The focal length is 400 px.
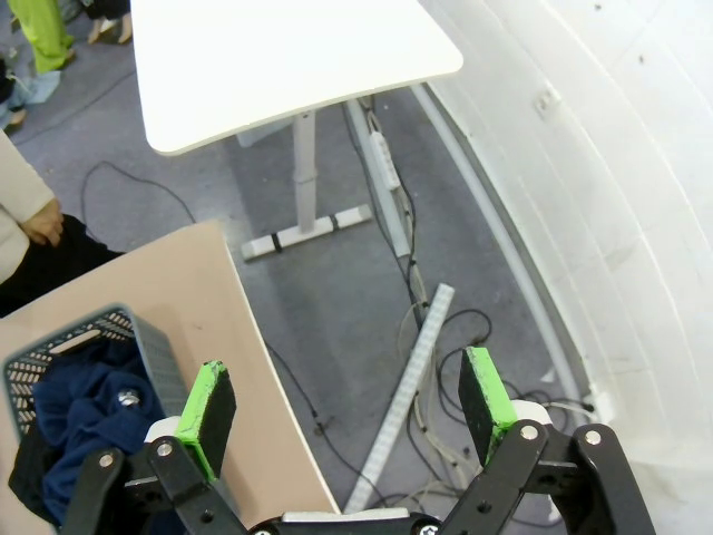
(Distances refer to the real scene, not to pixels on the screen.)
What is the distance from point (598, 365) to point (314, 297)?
1107mm

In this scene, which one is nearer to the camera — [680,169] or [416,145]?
[680,169]

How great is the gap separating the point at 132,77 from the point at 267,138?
0.87 meters

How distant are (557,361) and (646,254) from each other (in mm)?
678

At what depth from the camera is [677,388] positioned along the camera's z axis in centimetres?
94.4

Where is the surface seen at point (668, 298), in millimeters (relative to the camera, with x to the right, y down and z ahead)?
(891, 52, 912)

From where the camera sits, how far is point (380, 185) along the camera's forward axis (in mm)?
1582

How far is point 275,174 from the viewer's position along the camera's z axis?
1578 mm

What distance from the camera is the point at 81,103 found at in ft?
5.20

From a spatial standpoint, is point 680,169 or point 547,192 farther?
point 547,192

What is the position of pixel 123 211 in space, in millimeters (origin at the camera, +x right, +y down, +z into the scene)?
(-954, -282, 1468)

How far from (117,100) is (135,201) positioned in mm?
614

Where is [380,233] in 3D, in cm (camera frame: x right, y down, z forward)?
(9.5, -17.7, 154.7)

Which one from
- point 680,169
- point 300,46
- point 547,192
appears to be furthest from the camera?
point 547,192

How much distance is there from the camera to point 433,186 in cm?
162.8

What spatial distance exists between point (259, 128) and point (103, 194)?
73.0 centimetres

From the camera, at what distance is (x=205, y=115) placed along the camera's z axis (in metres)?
0.61

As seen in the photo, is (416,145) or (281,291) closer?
(281,291)

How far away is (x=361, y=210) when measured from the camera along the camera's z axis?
1.53 meters

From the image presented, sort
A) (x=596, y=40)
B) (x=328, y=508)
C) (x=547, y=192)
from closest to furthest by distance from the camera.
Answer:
1. (x=328, y=508)
2. (x=596, y=40)
3. (x=547, y=192)

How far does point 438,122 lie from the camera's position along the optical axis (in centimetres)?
170.6

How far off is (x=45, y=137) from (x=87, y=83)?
36.8 centimetres

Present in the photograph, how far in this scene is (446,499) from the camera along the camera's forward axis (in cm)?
132.9
